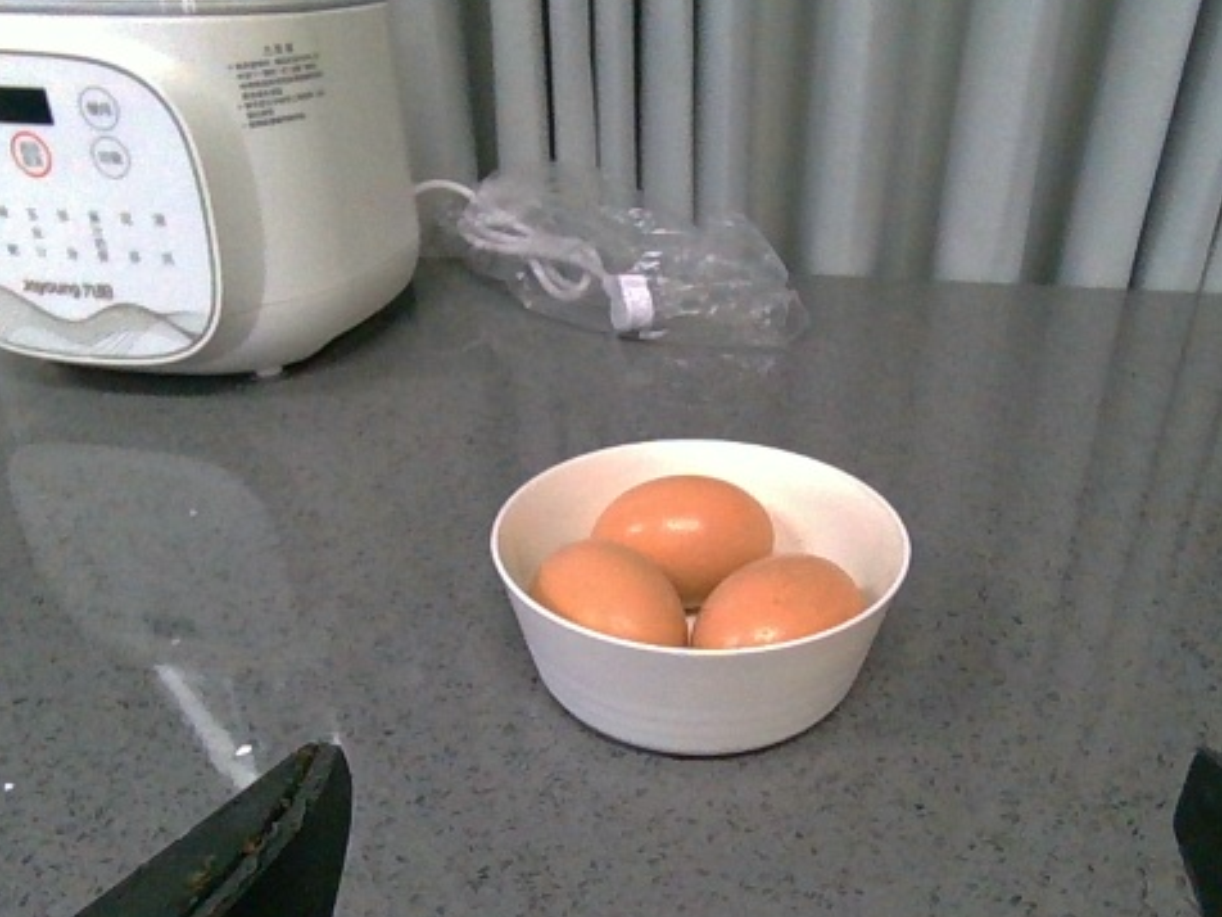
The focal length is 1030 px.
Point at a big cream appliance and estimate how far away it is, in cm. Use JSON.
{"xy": [139, 114], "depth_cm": 40.9}
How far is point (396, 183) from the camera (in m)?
0.541
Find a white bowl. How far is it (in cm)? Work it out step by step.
Position in the image: (681, 702)
Endpoints: (509, 597), (892, 597)
Size in pixels = 892 − 509 = 383 px
Physical size ≈ 10.4 cm
Distance from the camera = focal length × physical size ÷ size in pixels = 1030 × 10.4 ÷ 383 = 28.0 cm
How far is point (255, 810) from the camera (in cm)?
8.6
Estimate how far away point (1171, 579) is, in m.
0.360
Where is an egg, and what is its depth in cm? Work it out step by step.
Position in the image: (779, 599)
Endpoints: (696, 616), (854, 581)
Size in pixels = √((854 − 696)² + (616 − 581)²) = 162 px
Physical size ≈ 4.5 cm
Distance from the camera = focal length × physical size ÷ size in pixels = 1030 × 4.5 ÷ 162 = 28.6 cm
